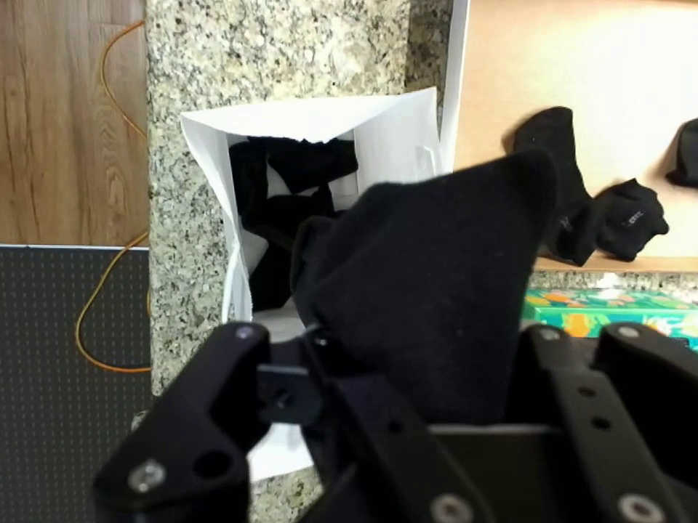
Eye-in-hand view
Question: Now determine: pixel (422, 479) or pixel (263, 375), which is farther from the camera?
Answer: Pixel (263, 375).

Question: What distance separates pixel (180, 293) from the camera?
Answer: 62.9 centimeters.

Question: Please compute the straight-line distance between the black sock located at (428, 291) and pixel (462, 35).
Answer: 53.9 centimeters.

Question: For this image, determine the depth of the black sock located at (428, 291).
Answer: 12.0 centimeters.

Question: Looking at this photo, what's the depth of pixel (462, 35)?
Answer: 58.5 centimeters.

